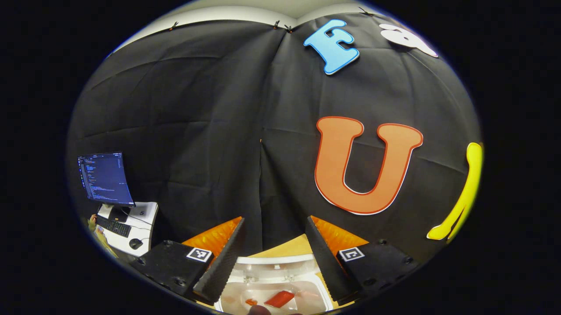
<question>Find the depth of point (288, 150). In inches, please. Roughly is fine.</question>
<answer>About 20 in</answer>
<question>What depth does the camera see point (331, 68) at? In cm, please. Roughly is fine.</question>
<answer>About 35 cm</answer>
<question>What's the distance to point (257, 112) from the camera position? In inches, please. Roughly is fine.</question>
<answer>About 22 in</answer>
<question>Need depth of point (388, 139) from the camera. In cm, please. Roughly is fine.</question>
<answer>About 25 cm</answer>
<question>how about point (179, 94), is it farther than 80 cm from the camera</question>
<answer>No</answer>
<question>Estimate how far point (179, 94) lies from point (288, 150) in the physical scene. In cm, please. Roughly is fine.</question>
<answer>About 57 cm</answer>
